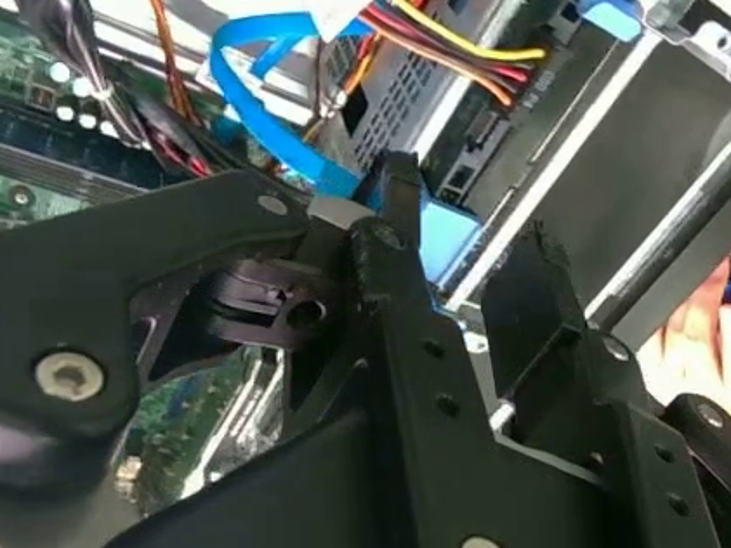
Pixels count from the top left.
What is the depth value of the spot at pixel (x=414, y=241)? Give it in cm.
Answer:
Approx. 12.1 cm.
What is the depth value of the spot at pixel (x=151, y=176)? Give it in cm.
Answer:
Approx. 31.5 cm.
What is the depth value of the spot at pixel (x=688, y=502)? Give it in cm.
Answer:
Approx. 8.1 cm.
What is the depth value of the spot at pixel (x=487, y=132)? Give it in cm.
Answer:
Approx. 19.6 cm.
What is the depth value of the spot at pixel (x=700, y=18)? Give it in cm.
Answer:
Approx. 17.9 cm.
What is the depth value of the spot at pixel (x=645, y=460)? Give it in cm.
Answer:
Approx. 8.5 cm.
